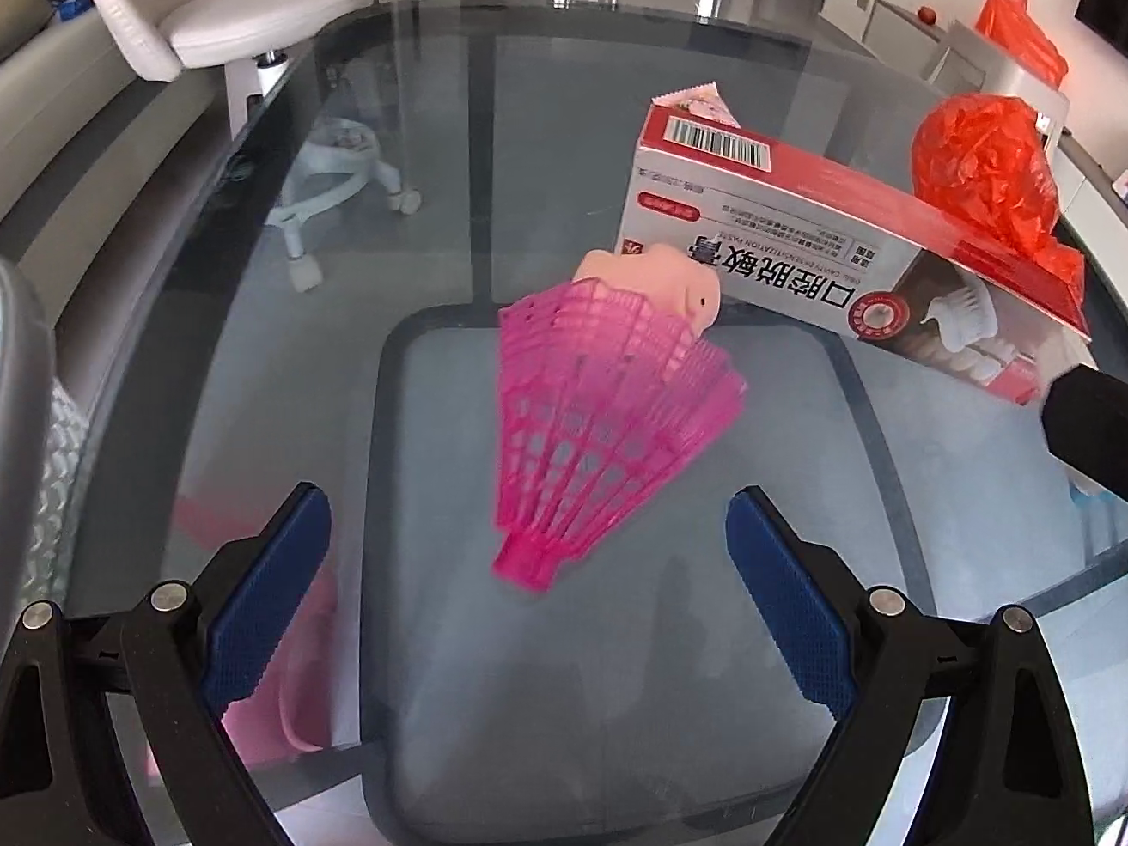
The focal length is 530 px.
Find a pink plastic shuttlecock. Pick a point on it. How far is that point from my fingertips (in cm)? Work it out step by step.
Where the fingertips would meet: at (528, 482), depth ≈ 13.1 cm
Pink plastic shuttlecock: at (599, 432), depth ≈ 11.6 cm
Ahead = object depth − fingertip depth = 11.6 − 13.1 = -1.5 cm
Right of the fingertips ≈ 1.6 cm
Down from the fingertips ≈ -1.5 cm
Straight-line distance = √(ahead² + right² + down²) = √((-1.5)² + 1.6² + (-1.5)²) = 2.7 cm
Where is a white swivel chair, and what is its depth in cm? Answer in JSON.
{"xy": [221, 11], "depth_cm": 49.5}
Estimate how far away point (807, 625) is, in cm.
6.9
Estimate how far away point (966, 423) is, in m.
0.164
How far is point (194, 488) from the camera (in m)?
0.137
